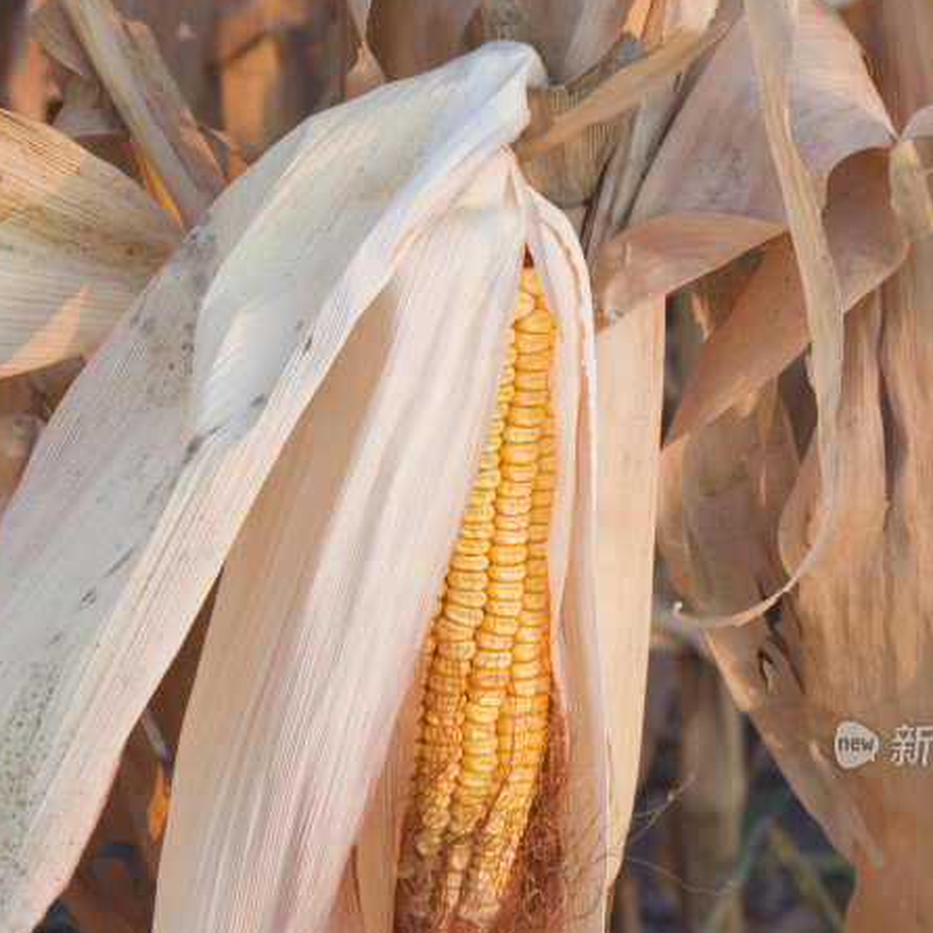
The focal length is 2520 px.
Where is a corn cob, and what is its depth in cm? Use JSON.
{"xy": [486, 827], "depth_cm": 62.2}
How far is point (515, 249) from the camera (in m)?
0.585
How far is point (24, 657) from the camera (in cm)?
58.2
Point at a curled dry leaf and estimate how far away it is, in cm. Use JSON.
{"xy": [739, 164], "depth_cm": 61.4}
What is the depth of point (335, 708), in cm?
59.0
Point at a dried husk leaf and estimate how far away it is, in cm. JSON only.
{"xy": [298, 720], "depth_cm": 59.2}
